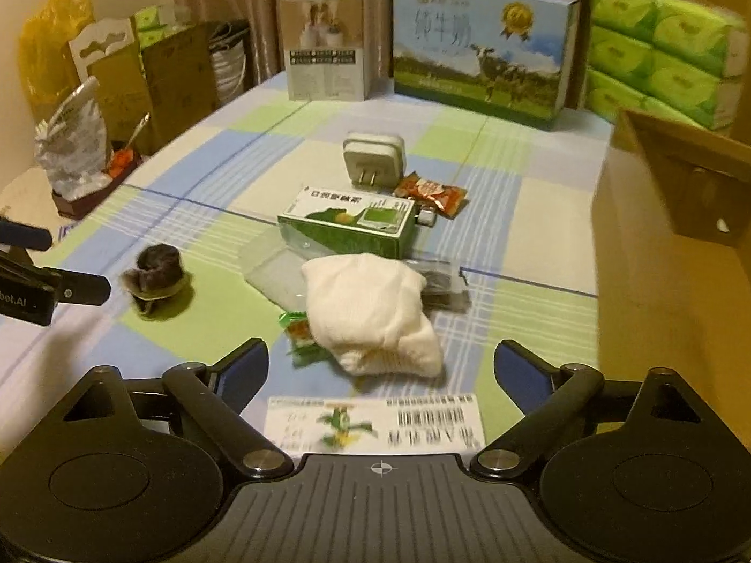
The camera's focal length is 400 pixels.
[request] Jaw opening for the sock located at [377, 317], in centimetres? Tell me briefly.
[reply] Around 7.4cm, I'd say.
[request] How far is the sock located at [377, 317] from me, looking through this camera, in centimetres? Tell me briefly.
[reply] Close to 24.2cm.
